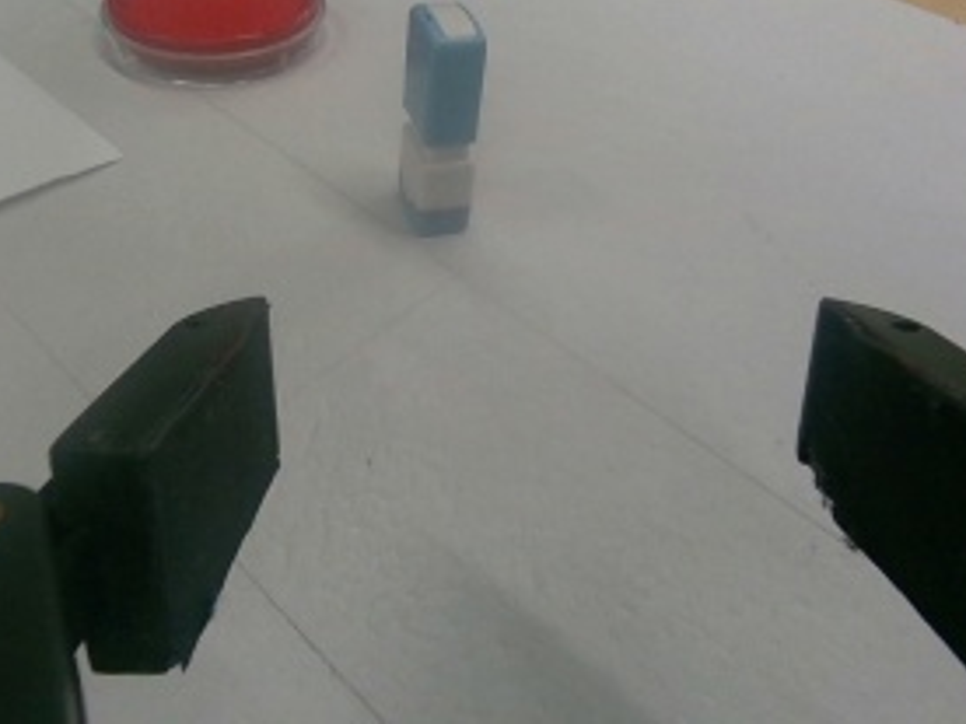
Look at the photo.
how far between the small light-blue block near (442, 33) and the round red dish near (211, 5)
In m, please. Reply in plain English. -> The direct distance between the small light-blue block near (442, 33) and the round red dish near (211, 5) works out to 0.14 m.
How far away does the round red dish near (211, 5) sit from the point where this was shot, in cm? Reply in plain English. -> From the viewpoint of this photo, the round red dish near (211, 5) is 28 cm away.
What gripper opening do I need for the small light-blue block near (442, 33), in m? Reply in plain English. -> The true width of the small light-blue block near (442, 33) is 0.02 m.
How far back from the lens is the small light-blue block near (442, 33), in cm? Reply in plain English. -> Seen from the camera, the small light-blue block near (442, 33) lies at a depth of 18 cm.
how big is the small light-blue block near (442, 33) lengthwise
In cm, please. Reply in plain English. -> At full length, the small light-blue block near (442, 33) measures close to 3 cm.
